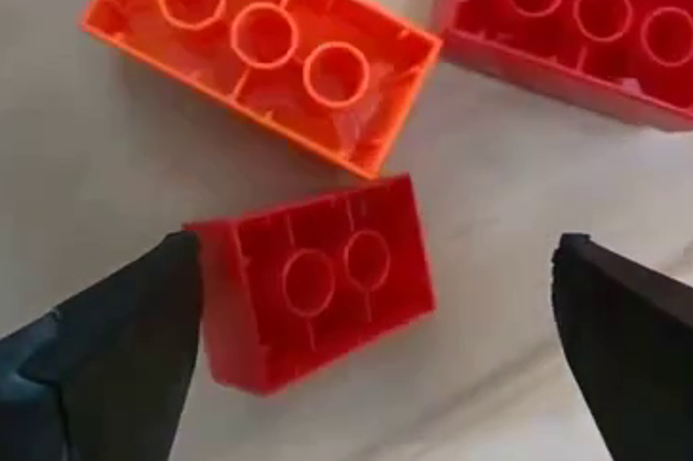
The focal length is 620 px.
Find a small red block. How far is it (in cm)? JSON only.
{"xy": [315, 271], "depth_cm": 11.9}
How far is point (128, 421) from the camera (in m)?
0.075
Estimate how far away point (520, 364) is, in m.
0.148
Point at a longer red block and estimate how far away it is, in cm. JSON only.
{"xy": [594, 2], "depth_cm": 13.2}
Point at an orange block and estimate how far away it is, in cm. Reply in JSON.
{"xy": [263, 33], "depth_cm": 12.3}
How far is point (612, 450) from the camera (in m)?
0.088
